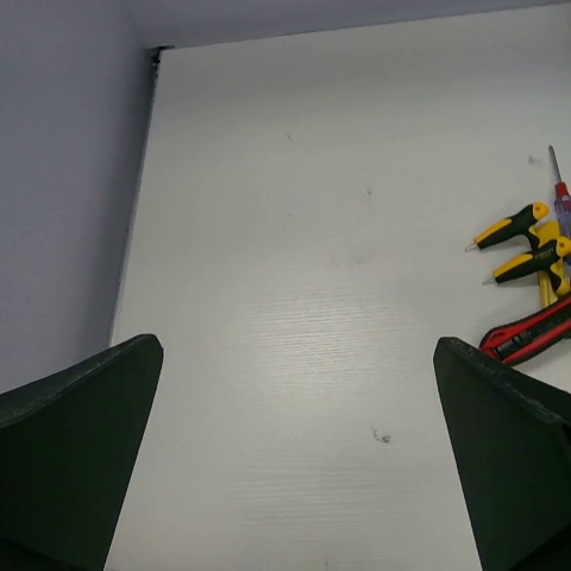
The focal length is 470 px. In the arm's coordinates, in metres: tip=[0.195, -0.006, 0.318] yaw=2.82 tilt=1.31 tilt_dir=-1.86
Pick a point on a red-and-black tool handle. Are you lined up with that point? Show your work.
Red-and-black tool handle: pixel (515, 342)
Spot straight below the gripper: (348, 447)
Offset right in the image ≈ 0.156 m
Offset up in the image ≈ 0.089 m
Image right, in the arm's axes = (cos(yaw), sin(yaw)) = (cos(2.82), sin(2.82)) = (-0.949, 0.316)
Image up, in the arm's axes = (-sin(yaw), cos(yaw)) = (-0.316, -0.949)
Move = offset right × image right + offset up × image up = 0.156 × (-0.949, 0.316) + 0.089 × (-0.316, -0.949) = (-0.176, -0.035) m
Target = tip + move = (0.195, -0.006) + (-0.176, -0.035) = (0.019, -0.041) m
Distance to move = √((-0.176)² + (-0.035)²) = 0.179 m
Lined up (within 0.02 m)? 0.179 ≥ 0.02, so no
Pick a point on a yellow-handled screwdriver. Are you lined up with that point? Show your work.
Yellow-handled screwdriver: pixel (518, 225)
Spot straight below the gripper: (348, 447)
Offset right in the image ≈ 0.180 m
Offset up in the image ≈ 0.214 m
Image right, in the arm's axes = (cos(yaw), sin(yaw)) = (cos(2.82), sin(2.82)) = (-0.949, 0.316)
Image up, in the arm's axes = (-sin(yaw), cos(yaw)) = (-0.316, -0.949)
Move = offset right × image right + offset up × image up = 0.180 × (-0.949, 0.316) + 0.214 × (-0.316, -0.949) = (-0.238, -0.146) m
Target = tip + move = (0.195, -0.006) + (-0.238, -0.146) = (-0.043, -0.152) m
Distance to move = √((-0.238)² + (-0.146)²) = 0.279 m
Lined up (within 0.02 m)? 0.279 ≥ 0.02, so no
